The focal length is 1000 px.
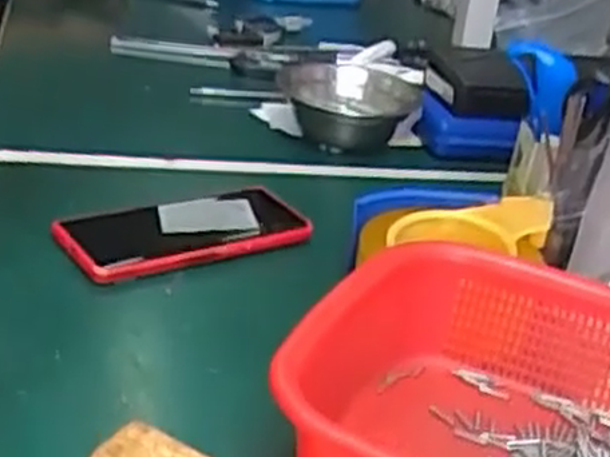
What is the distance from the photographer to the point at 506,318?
55.3cm

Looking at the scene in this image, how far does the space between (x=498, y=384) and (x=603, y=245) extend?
0.444 feet

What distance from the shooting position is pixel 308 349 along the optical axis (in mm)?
441

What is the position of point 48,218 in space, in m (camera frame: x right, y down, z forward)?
(-0.173, -0.007, 0.678)

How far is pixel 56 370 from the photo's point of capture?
1.727ft

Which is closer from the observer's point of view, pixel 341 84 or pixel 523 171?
pixel 523 171

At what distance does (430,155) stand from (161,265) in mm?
314

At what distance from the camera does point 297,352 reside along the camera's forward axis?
17.04 inches

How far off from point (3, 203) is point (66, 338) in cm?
20.4

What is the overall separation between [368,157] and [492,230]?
8.34 inches

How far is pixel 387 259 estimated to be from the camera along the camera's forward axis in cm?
53.7

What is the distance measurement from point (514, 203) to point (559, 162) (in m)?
0.046

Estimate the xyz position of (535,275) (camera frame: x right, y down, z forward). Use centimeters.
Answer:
(12.6, 2.6, 54.2)

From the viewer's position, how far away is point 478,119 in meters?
0.843

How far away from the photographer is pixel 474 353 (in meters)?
0.568

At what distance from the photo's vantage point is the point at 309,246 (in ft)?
2.285

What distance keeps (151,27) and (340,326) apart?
2.789 ft

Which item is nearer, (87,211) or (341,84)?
(87,211)

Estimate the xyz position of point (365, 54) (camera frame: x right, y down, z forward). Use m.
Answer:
(0.065, -0.187, 1.065)

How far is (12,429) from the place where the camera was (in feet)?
1.564
